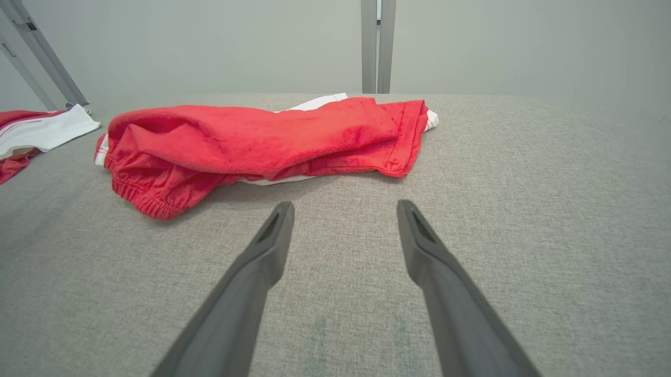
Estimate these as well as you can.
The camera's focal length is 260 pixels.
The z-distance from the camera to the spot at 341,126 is 23.6 centimetres.
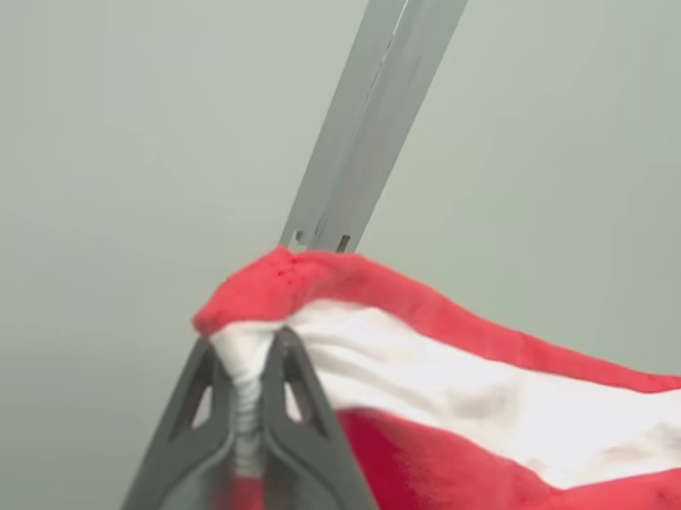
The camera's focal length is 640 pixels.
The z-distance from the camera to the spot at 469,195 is 60.1 centimetres.
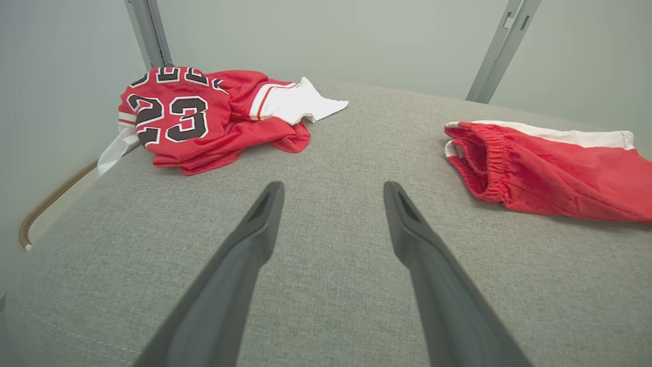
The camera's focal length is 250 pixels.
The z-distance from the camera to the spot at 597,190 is 23.7 centimetres.
